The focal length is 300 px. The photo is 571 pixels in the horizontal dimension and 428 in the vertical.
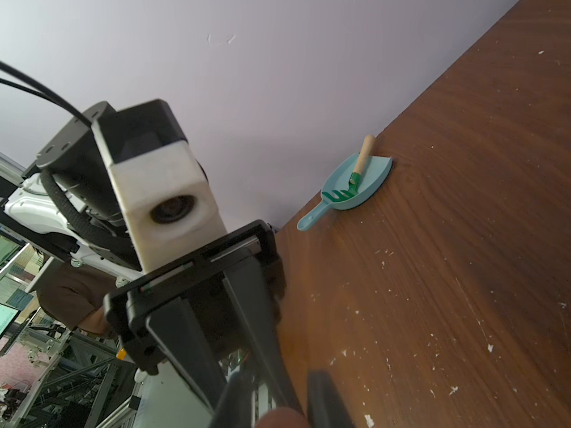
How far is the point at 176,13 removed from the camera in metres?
0.552

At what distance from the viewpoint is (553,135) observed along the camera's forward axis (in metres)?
0.380

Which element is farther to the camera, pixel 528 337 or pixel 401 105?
pixel 401 105

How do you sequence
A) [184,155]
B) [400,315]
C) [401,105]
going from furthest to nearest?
[401,105], [400,315], [184,155]

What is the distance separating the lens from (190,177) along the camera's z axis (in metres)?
0.119

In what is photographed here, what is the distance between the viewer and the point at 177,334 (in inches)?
5.54

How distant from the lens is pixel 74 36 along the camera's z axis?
546 millimetres

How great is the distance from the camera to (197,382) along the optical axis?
0.129 meters

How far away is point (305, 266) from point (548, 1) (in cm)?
58.7

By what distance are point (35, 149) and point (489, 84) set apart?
0.915 m

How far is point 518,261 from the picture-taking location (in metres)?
0.325

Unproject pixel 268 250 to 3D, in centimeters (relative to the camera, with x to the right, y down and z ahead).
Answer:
(-1.1, 2.1, 18.7)

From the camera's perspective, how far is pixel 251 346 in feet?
0.474

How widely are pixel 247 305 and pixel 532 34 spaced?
629 millimetres

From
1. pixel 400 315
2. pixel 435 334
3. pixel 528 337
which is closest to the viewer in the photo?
pixel 528 337

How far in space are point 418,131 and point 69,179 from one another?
1.883ft

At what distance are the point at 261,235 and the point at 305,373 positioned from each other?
0.327 metres

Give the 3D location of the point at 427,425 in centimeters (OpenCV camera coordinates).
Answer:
(13.5, 19.0, 29.6)

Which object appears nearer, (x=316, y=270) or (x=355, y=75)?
(x=316, y=270)

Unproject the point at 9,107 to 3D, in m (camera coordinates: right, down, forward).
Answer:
(-0.586, -0.211, 0.596)

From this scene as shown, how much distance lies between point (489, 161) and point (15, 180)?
91.9 centimetres

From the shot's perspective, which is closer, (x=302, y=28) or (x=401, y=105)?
(x=302, y=28)

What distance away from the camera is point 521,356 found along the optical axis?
27.7 cm
